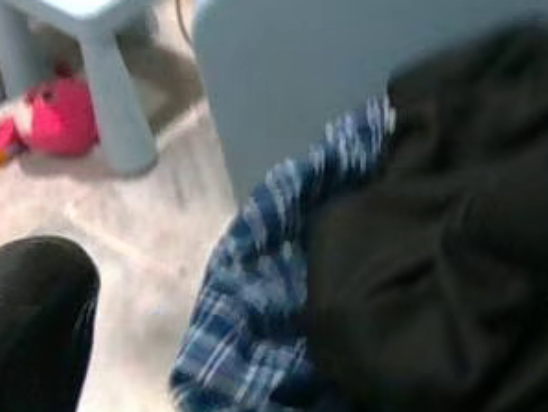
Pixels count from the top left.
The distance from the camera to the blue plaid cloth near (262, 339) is two hundred eighty-eight millimetres.
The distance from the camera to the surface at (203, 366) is two hundred seventy-two millimetres.
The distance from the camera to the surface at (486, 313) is two hundred eighteen millimetres.
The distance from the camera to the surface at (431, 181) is two hundred ninety millimetres.
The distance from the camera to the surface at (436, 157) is three hundred seventeen millimetres.
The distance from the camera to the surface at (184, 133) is one thousand two hundred fifty-two millimetres.
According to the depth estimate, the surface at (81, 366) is ninety-seven millimetres from the camera.
